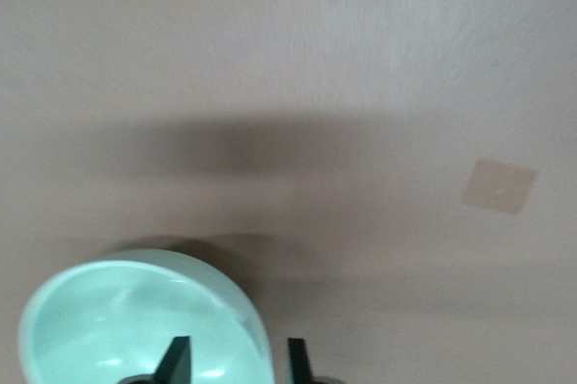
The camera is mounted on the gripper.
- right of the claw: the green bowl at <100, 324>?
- no
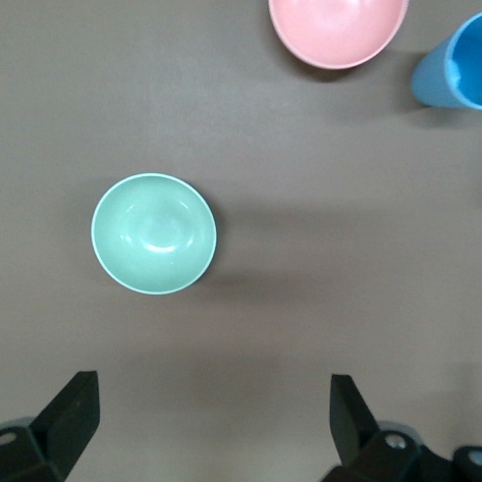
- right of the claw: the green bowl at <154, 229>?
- no
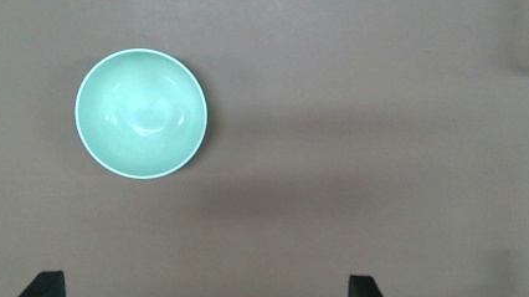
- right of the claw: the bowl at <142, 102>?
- no
